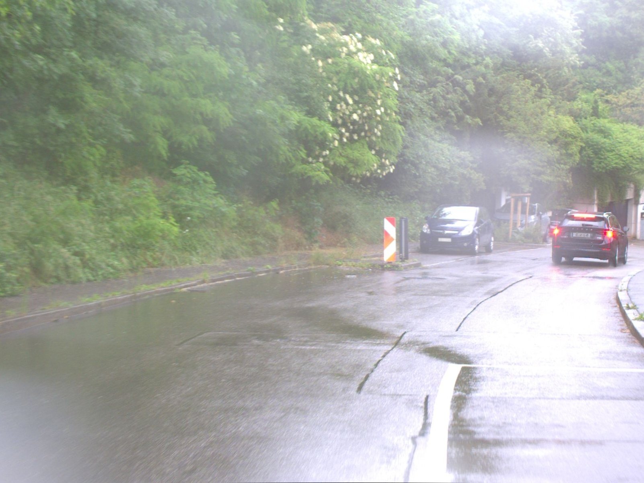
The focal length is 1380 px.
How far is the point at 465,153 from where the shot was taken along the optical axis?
49.5m

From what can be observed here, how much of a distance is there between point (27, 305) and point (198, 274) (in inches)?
304

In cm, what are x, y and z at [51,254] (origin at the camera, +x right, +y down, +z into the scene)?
(-403, 18, 2058)

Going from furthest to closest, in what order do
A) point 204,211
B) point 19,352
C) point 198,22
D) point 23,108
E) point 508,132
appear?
point 508,132, point 198,22, point 204,211, point 23,108, point 19,352

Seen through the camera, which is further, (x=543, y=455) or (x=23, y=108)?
(x=23, y=108)

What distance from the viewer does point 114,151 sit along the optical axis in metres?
24.7

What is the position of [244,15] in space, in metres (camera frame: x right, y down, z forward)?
(-1.85, -5.40, 33.15)

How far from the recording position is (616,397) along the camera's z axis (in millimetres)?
11147

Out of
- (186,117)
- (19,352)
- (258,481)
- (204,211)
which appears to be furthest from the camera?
(186,117)

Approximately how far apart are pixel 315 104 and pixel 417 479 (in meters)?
26.6

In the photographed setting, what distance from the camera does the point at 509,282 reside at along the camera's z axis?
26.7 m

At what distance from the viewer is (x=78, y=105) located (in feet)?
80.0

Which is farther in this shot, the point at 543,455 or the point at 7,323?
the point at 7,323

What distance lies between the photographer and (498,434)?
9.44 m

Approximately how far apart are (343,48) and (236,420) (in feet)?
87.6

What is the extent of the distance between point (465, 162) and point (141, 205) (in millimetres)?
25220

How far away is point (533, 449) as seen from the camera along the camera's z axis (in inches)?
339

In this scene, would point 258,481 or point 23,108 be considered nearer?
point 258,481

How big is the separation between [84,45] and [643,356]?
14.3 meters

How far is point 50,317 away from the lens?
1704 cm

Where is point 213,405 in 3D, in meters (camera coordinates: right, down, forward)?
(-0.82, 1.24, 10.49)

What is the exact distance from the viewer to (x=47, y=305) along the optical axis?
18.1 meters

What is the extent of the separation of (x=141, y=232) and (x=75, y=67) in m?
3.06
